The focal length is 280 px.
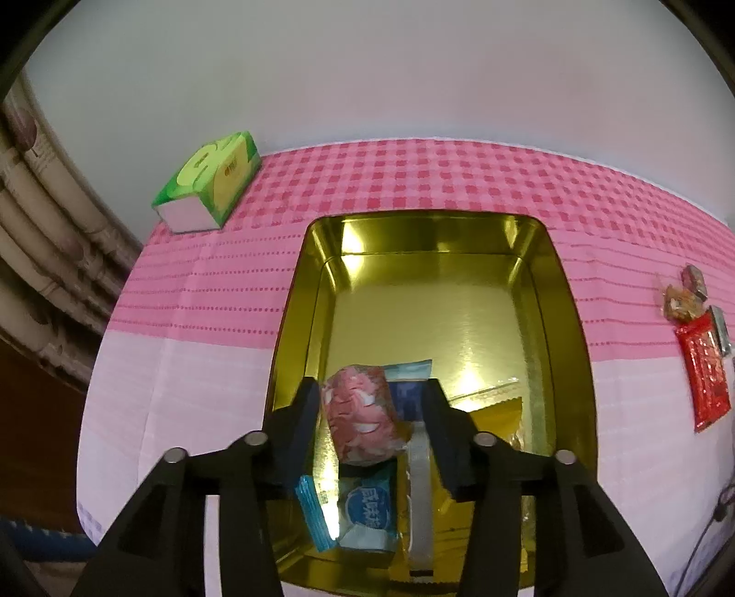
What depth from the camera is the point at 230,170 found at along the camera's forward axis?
10.84 inches

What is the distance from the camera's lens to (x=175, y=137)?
0.316 meters

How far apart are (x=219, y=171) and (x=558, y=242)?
35.8cm

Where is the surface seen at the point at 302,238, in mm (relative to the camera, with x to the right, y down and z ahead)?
(-61, -67, 252)

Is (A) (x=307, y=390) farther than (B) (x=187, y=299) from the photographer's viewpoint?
No

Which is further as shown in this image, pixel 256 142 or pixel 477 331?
pixel 256 142

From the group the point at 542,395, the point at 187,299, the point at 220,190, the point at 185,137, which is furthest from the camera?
the point at 185,137

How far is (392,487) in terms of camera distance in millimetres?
119

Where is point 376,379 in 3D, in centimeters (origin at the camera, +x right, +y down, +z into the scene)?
(0.4, 3.4, 13.7)

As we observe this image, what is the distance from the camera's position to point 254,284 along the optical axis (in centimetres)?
23.4

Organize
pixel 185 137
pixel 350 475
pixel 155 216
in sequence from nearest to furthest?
pixel 350 475
pixel 185 137
pixel 155 216

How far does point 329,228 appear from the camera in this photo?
0.199 m

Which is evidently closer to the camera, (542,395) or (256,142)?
(542,395)

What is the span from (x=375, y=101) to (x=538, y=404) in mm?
361

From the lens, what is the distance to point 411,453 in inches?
4.76

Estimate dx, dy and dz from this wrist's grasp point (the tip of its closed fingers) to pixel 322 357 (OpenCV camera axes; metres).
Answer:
(-0.031, -0.002, 0.060)

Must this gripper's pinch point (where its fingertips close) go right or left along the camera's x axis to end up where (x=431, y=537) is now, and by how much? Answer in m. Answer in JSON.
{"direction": "right", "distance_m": 0.029}

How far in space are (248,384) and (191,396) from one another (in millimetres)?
58

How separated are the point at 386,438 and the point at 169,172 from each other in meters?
0.552

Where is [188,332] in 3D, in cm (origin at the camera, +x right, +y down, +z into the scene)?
(-16.5, 2.0, 22.1)

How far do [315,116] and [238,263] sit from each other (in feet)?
0.736

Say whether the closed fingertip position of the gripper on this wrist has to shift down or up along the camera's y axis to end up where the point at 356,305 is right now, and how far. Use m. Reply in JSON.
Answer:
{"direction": "up", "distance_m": 0.039}

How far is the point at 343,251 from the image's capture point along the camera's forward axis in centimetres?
22.5

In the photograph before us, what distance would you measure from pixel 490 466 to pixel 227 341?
0.210 metres

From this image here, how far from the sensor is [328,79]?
0.839ft

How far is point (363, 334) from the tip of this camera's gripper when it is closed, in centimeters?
6.8

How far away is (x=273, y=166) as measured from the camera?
332 millimetres
